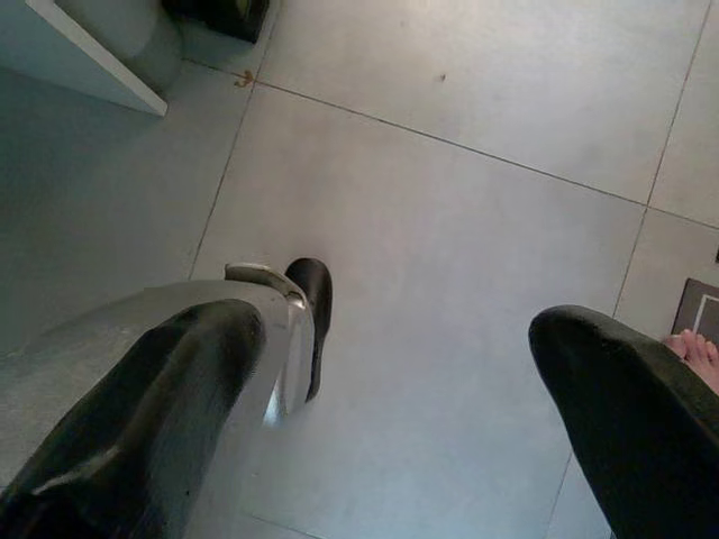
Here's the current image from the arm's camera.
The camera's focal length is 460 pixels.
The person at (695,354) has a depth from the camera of 61.5 cm.
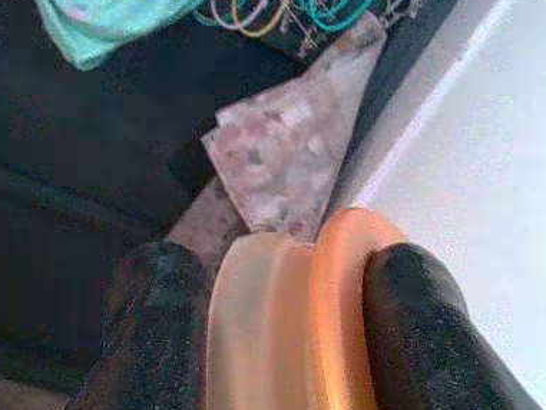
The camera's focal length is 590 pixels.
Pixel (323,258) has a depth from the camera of 8.9 cm.
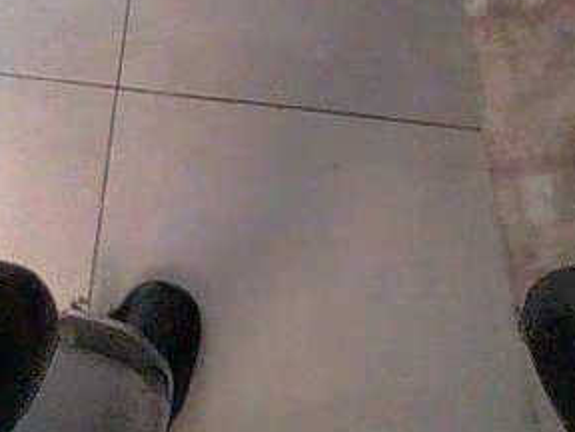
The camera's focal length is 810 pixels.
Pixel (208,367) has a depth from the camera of 62.5 cm.
